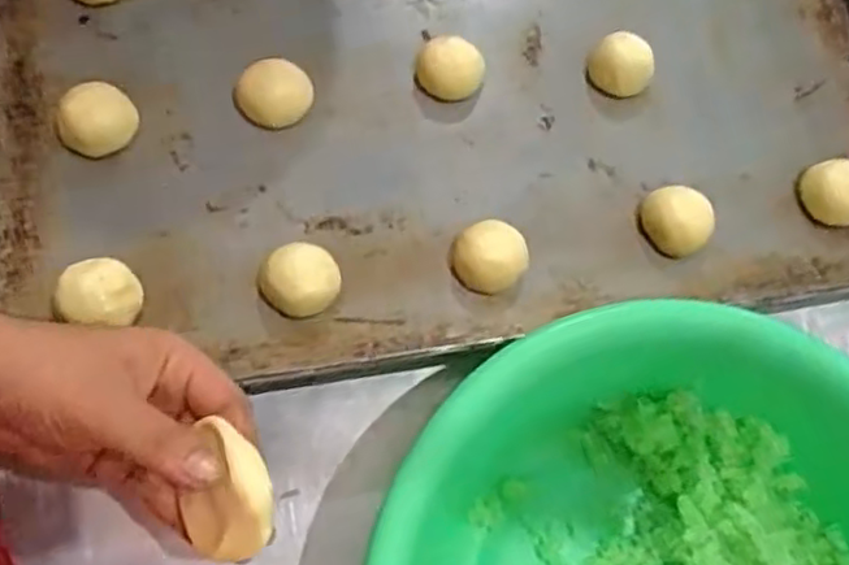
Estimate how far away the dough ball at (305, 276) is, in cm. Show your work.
Edges: (257, 280), (342, 280)
Physical size ≈ 5.4 cm
Size in pixels = 342 - 257 = 85 px
Focal length ≈ 810 px
Distance from the camera = focal length · physical size / size in pixels = 810 · 5.4 / 85 = 51.5 cm
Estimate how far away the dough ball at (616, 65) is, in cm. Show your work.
Edges: (586, 65), (655, 65)
Physical size ≈ 5.1 cm
Size in pixels = 655 - 586 = 69 px
Distance from the camera = focal length · physical size / size in pixels = 810 · 5.1 / 69 = 59.9 cm
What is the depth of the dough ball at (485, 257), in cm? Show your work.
Edges: (449, 257), (529, 257)
Physical size ≈ 5.3 cm
Size in pixels = 529 - 449 = 80 px
Distance from the camera = focal length · physical size / size in pixels = 810 · 5.3 / 80 = 53.7 cm
